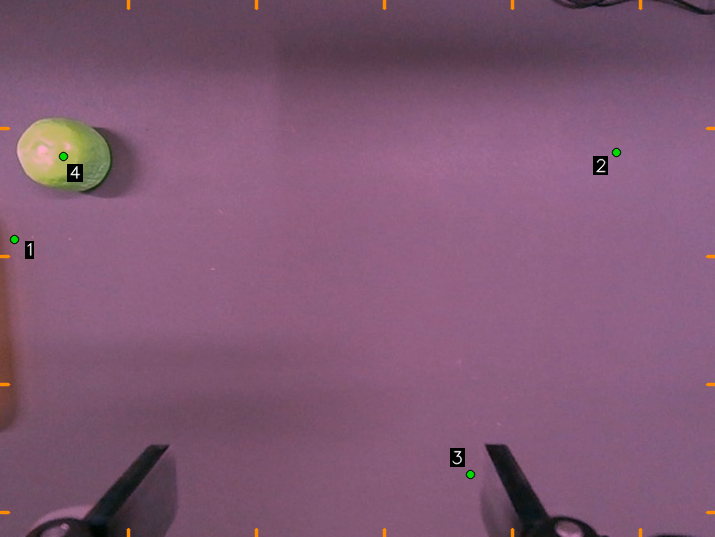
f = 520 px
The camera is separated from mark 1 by 22.5 in.
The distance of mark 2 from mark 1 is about 26.1 in.
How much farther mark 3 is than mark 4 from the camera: 3.8 in.
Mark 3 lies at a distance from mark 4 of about 21.5 in.
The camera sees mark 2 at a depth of 21.5 in.
